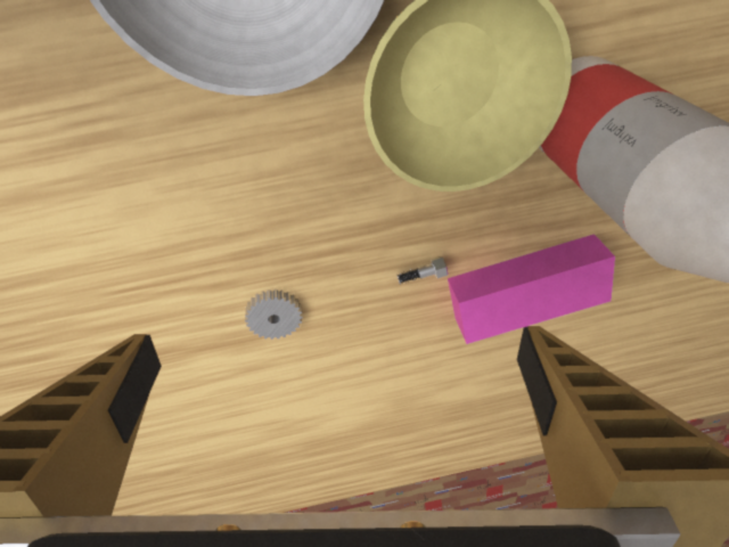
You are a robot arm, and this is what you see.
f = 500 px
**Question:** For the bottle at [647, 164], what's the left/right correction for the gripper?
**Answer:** Around 4.7 inches to the right.

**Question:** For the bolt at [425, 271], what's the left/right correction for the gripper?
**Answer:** Around 1.9 inches to the right.

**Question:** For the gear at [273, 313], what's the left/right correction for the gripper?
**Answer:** Around 2.0 inches to the left.

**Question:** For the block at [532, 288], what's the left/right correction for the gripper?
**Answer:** Around 4.7 inches to the right.

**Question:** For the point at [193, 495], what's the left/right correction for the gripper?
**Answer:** Around 5.9 inches to the left.

